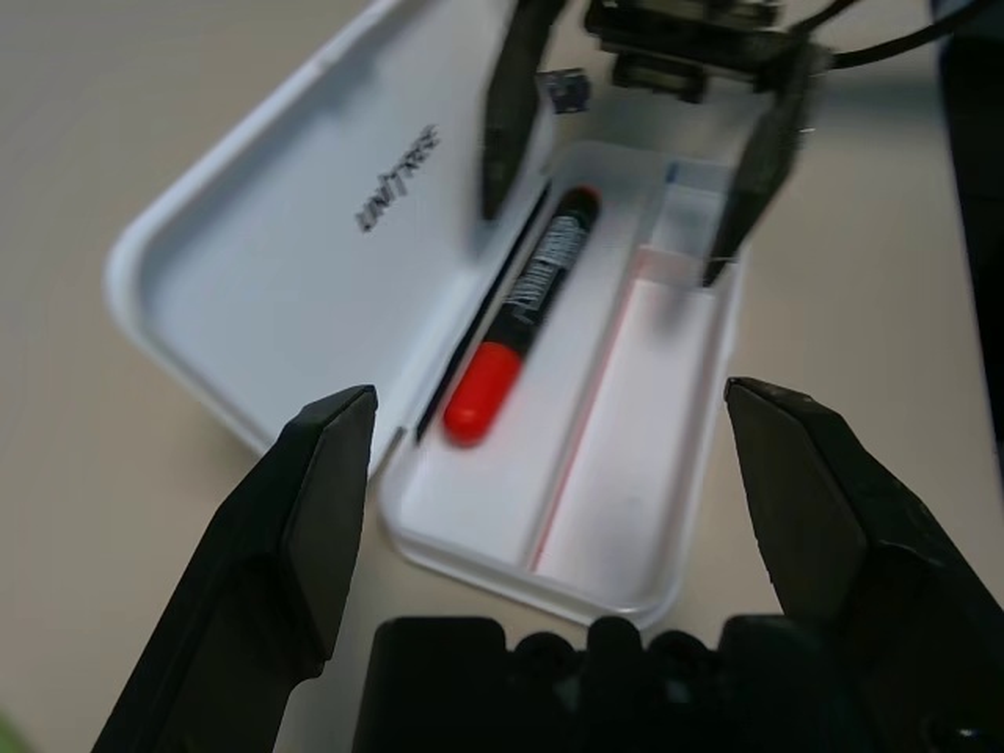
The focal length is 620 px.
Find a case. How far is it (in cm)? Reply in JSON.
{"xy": [322, 259], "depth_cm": 17.6}
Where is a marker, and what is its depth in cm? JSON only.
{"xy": [490, 377], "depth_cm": 19.8}
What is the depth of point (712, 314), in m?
0.228
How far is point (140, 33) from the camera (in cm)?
36.9
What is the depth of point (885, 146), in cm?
30.0
